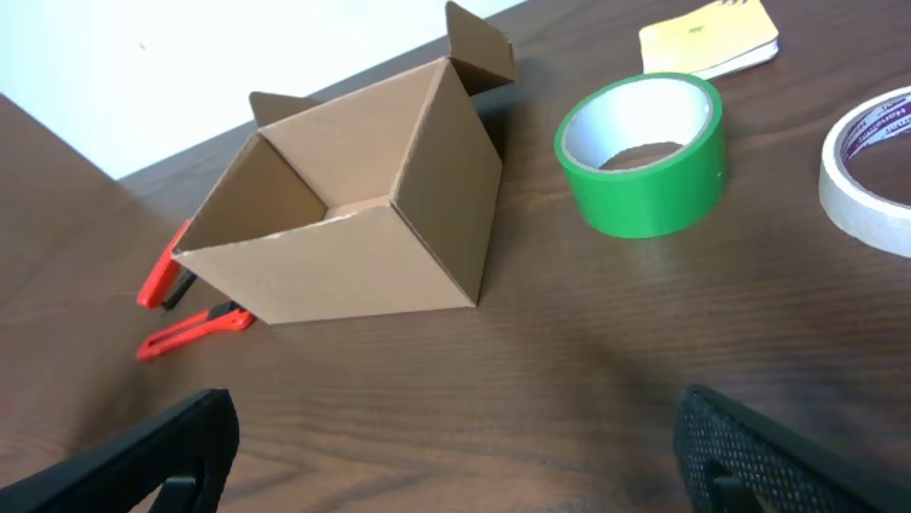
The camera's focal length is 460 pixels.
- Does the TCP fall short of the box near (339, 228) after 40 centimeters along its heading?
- no
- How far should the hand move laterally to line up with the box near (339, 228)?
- 6.1 centimeters to the left
